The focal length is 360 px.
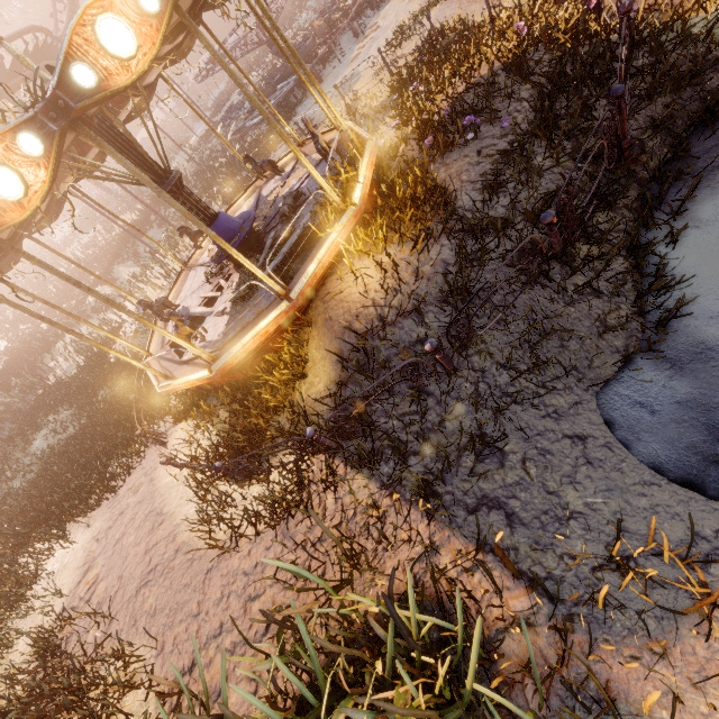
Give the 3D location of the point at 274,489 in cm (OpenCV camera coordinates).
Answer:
(-134, 205, 568)

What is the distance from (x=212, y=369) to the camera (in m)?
6.57

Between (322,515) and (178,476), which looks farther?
(178,476)

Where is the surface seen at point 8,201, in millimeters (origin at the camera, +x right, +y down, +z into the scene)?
(-4086, -1837, 4184)

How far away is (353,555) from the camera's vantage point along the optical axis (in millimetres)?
4031

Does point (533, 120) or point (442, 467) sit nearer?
point (442, 467)

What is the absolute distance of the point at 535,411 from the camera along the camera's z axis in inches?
169

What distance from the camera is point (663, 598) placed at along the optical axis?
2744 millimetres

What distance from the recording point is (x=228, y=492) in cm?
578

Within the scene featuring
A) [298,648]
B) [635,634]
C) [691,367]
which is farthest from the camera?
[691,367]

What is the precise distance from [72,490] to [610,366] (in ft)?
39.4

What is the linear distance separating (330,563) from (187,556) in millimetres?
2732

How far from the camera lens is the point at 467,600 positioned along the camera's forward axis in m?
3.48

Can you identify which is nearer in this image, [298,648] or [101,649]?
[298,648]

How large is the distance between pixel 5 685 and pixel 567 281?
1071 cm

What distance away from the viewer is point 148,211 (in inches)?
1077

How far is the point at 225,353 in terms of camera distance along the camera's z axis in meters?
6.50

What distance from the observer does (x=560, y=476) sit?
149 inches

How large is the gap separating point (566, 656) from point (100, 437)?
12.9 m

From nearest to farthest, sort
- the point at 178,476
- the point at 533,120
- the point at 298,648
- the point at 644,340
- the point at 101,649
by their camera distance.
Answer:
the point at 298,648 → the point at 644,340 → the point at 101,649 → the point at 533,120 → the point at 178,476

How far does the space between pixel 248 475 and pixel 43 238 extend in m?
66.2

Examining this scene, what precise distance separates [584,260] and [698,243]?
4.56ft

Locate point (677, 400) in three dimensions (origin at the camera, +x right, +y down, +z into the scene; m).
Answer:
(3.31, 0.43, 3.74)
